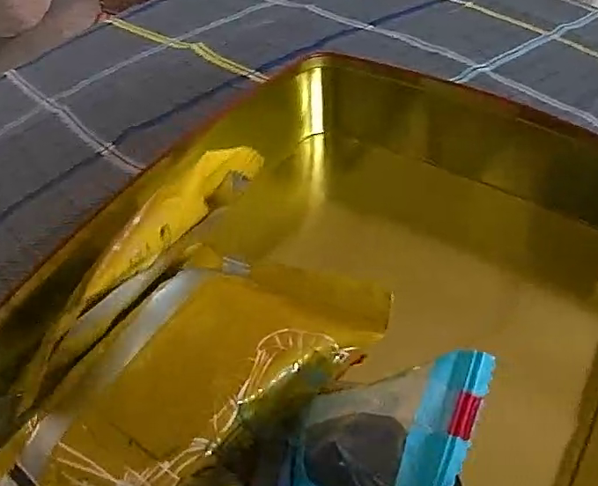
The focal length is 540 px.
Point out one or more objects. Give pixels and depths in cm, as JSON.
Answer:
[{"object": "blue packet", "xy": [435, 436], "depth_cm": 9.6}, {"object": "tin", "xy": [541, 198], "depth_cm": 23.0}]

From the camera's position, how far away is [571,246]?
0.710 feet

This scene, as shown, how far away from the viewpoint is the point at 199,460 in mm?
112

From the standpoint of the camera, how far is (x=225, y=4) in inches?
17.92

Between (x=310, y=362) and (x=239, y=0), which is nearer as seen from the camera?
(x=310, y=362)

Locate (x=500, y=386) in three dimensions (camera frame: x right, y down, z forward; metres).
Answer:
(0.070, 0.049, 0.174)

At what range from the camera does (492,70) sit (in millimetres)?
339

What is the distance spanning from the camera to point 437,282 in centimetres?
20.9

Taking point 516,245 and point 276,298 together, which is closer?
point 276,298

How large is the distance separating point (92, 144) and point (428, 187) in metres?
0.20

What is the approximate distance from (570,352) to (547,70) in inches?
9.47

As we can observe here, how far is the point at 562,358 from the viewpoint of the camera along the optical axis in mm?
179

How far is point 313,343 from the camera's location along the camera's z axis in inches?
4.93

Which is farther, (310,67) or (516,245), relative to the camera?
(310,67)

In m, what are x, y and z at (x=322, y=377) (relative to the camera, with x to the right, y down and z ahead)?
(0.005, 0.031, 0.124)

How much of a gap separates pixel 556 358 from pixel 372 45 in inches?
10.61

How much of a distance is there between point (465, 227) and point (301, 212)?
0.07 meters

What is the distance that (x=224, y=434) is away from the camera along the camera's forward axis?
11.5cm
